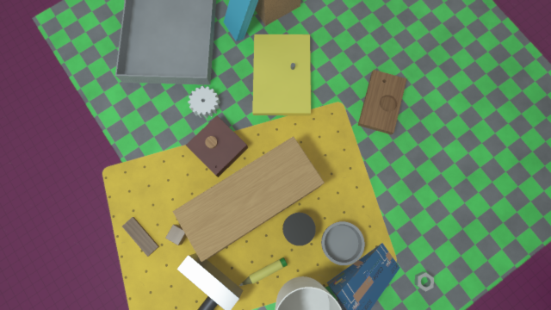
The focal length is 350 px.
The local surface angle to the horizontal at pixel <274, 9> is 90 degrees.
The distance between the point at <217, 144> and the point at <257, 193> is 12 centimeters.
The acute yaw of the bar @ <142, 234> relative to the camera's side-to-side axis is 46 degrees.
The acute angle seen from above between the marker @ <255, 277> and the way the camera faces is 65 degrees.
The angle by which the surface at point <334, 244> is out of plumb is 90 degrees.
